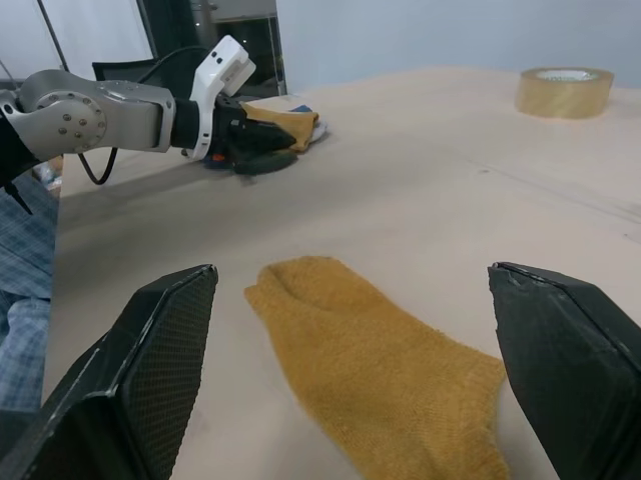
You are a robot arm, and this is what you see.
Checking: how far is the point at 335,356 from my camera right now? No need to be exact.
19 cm

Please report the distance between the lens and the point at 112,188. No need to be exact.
42 cm

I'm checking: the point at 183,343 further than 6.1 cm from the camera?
yep

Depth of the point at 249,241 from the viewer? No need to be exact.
30 cm

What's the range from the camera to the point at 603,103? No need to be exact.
47 cm

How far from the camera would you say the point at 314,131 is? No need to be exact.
47 cm

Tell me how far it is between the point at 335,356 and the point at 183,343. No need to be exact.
12 cm

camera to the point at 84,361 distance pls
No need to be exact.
6 cm

